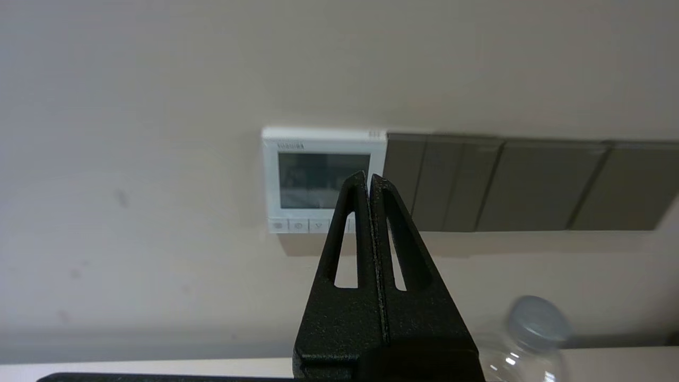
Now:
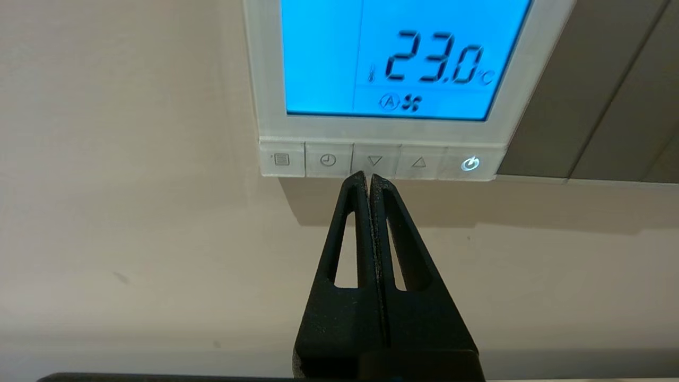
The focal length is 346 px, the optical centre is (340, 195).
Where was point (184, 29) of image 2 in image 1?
[239, 175]
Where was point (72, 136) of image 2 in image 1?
[181, 216]
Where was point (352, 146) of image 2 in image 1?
[308, 220]
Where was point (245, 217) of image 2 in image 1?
[259, 253]
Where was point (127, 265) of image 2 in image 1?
[191, 282]
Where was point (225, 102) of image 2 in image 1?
[253, 201]
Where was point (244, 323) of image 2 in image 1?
[254, 322]
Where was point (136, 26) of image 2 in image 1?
[219, 175]
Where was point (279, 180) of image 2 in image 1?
[277, 235]
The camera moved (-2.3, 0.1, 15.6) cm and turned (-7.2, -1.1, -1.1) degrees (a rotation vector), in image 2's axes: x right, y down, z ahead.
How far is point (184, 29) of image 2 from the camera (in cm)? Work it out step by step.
Match in image 1: (239, 175)
Lens distortion: small
With the camera's turn undone = (239, 175) rotated by (7.2, 1.1, 1.1) degrees = (245, 129)
Disparity in y = 129 - 29 = 100 px
Pixels from centre = 129 - 195 = -66 px
Depth = (focal length * move down - pixels from centre * move ahead) / disparity = (346 * 0.1 - (-66) * 15.6) / 100 = (34.6 - (-1029.6)) / 100 = 1064.2 / 100 = 10.6 cm
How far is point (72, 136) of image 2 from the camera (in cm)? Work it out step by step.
Match in image 1: (181, 216)
Lens distortion: small
With the camera's turn undone = (181, 216) rotated by (7.2, 1.1, 1.1) degrees = (189, 169)
Disparity in x = 189 - 72 = 117 px
Pixels from centre = 189 - 340 = -151 px
Depth = (focal length * move right - pixels from centre * move ahead) / disparity = (346 * (-2.3) - (-151) * 15.6) / 117 = (-795.8 - (-2355.6)) / 117 = 1559.8 / 117 = 13.3 cm
